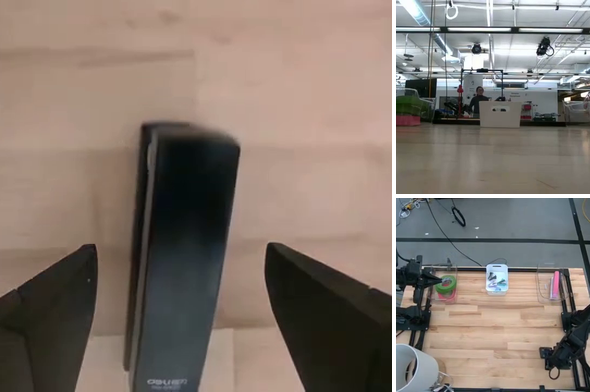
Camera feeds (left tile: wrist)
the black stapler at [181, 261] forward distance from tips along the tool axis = 1.1 cm.
